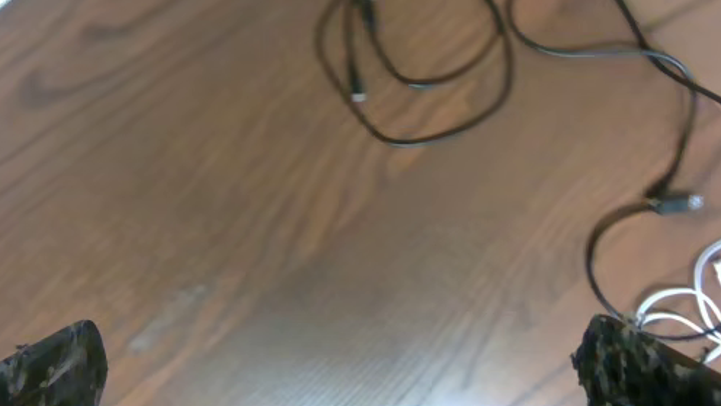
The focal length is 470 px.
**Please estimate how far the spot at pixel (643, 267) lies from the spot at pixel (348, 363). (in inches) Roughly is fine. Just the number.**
11

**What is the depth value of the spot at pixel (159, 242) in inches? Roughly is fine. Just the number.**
16

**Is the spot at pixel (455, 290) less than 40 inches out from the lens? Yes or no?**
yes

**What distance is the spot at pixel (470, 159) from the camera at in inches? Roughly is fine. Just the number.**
17

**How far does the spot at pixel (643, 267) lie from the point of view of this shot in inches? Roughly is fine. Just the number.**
17

